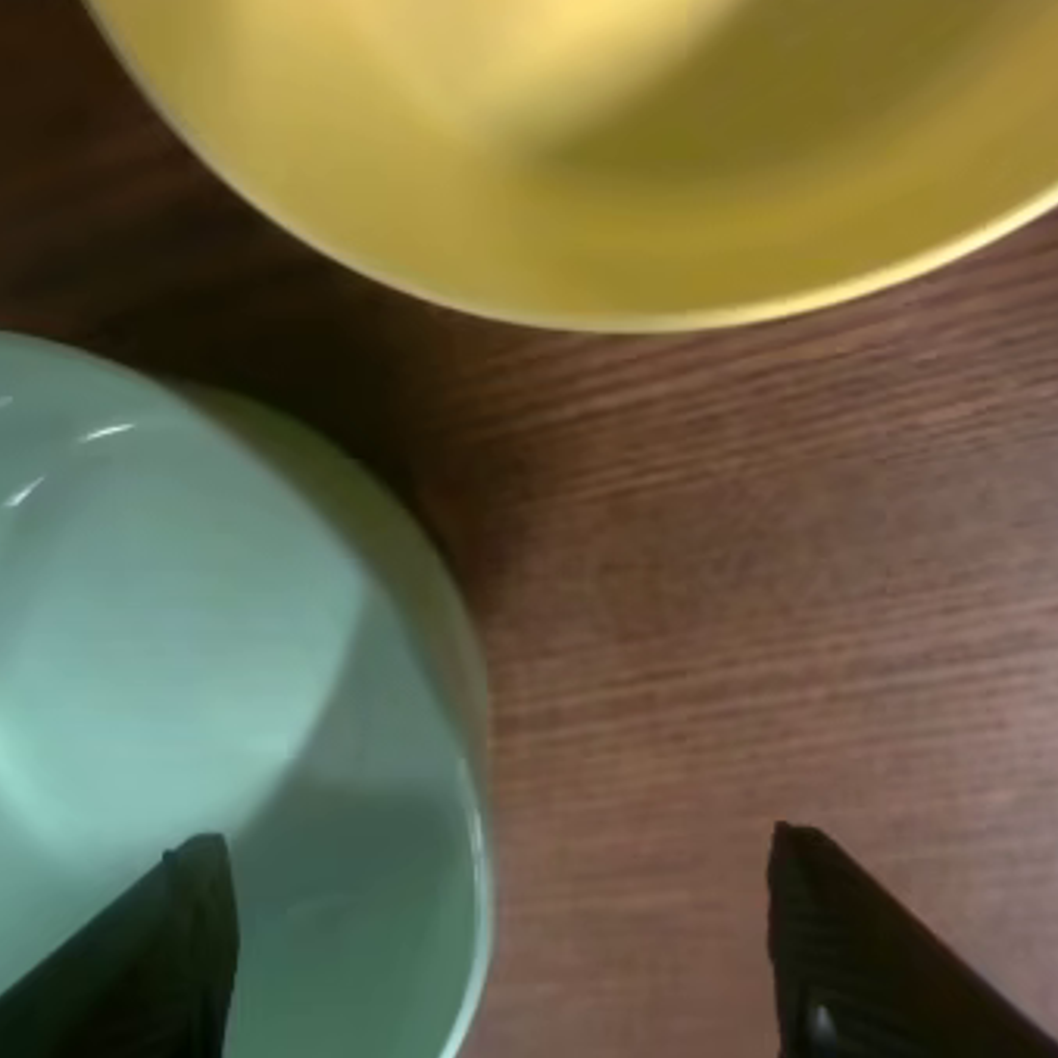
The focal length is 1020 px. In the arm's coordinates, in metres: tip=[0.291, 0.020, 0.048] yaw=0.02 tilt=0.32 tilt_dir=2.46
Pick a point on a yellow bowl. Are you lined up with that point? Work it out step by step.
Yellow bowl: at (600, 145)
Where the gripper would land: (578, 667)
Error right in the picture ~ 0.002 m
Error up in the picture ~ 0.073 m
Picture right, in the arm's axes = (cos(yaw), sin(yaw)) = (cos(0.02), sin(0.02)) = (1.000, 0.020)
Picture up, in the arm's axes = (-sin(yaw), cos(yaw)) = (-0.020, 1.000)
Move = error right * picture right + error up * picture up = 0.002 * (1.000, 0.020) + 0.073 * (-0.020, 1.000) = (0.001, 0.073) m
New position = tip + move = (0.291, 0.020) + (0.001, 0.073) = (0.292, 0.093) m
Distance to move = sqrt(0.001**2 + 0.073**2) = 0.073 m
Lined up (within 0.02 m)? 0.073 >= 0.02, so no
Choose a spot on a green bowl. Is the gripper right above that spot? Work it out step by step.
Green bowl: at (54, 619)
Where the gripper would land: (578, 667)
Error right in the picture ~ -0.085 m
Error up in the picture ~ 0.002 m
Picture right, in the arm's axes = (cos(yaw), sin(yaw)) = (cos(0.02), sin(0.02)) = (1.000, 0.020)
Picture up, in the arm's axes = (-sin(yaw), cos(yaw)) = (-0.020, 1.000)
Move = error right * picture right + error up * picture up = -0.085 * (1.000, 0.020) + 0.002 * (-0.020, 1.000) = (-0.085, 0.000) m
New position = tip + move = (0.291, 0.020) + (-0.085, 0.000) = (0.206, 0.020) m
Distance to move = sqrt((-0.085)**2 + 0.000**2) = 0.085 m
Lined up (within 0.02 m)? 0.085 >= 0.02, so no
